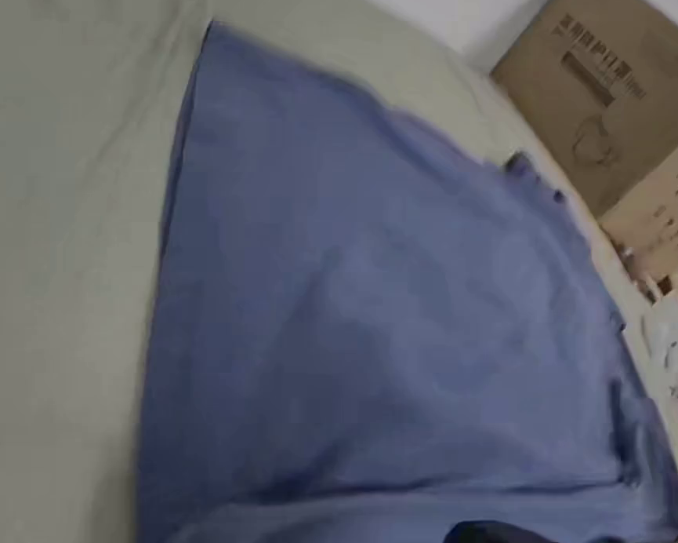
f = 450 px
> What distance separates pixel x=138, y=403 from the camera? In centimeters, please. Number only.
16.4
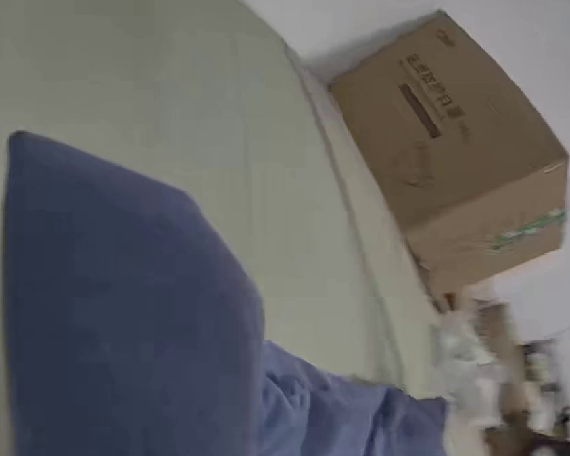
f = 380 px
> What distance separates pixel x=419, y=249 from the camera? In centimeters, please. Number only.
102.2
